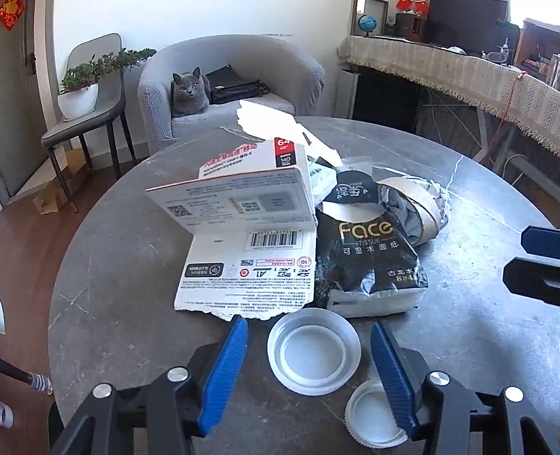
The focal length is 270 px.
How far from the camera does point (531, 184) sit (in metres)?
0.727

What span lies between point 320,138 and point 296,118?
3.34 inches

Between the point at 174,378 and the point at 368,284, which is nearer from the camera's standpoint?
the point at 174,378

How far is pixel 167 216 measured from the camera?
19.6 centimetres

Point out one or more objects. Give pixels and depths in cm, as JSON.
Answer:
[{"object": "large white lid", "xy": [314, 356], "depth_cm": 11.4}, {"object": "smaller white lid", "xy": [374, 420], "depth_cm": 8.8}, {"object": "bench", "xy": [479, 315], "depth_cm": 12.5}, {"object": "grey table", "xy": [114, 271], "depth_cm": 15.3}]

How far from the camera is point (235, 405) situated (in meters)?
0.096

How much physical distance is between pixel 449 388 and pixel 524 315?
0.128 m

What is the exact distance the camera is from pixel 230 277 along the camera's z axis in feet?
0.445

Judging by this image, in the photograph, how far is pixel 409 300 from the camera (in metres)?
0.121

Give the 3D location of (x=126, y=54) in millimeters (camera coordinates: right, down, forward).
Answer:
(-764, -852, 975)

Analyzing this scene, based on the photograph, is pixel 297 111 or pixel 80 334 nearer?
pixel 80 334

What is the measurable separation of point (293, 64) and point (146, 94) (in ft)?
1.909

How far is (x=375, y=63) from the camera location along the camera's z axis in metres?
1.170

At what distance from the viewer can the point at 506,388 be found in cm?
5.2

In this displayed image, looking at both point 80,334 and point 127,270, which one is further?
point 127,270

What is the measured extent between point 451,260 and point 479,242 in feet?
0.149

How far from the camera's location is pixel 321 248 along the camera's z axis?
13.9 cm

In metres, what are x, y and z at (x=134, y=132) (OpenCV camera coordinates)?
(-0.878, -0.582, 1.412)
